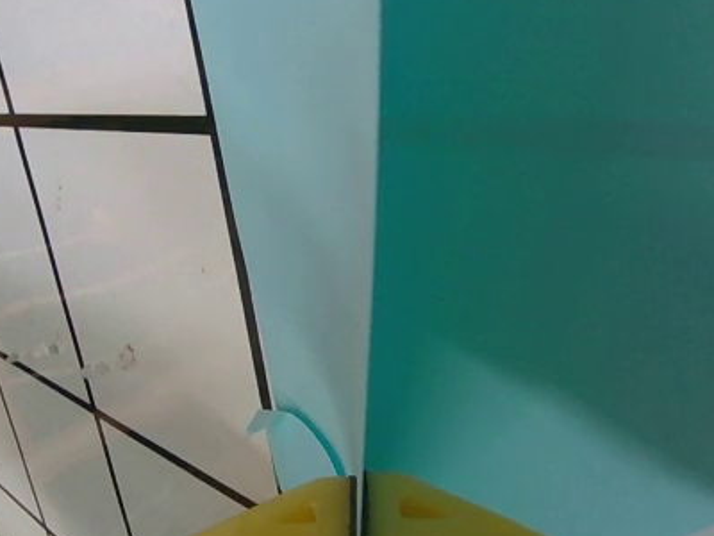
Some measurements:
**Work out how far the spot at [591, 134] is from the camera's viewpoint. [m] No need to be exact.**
About 0.09 metres

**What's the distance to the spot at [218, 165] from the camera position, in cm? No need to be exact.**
About 14 centimetres

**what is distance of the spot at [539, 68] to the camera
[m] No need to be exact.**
About 0.09 metres

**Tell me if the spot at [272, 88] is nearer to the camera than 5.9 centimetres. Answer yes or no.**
No

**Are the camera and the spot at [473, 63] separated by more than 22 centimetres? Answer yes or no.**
No

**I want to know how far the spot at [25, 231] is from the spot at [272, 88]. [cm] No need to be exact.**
About 14 centimetres

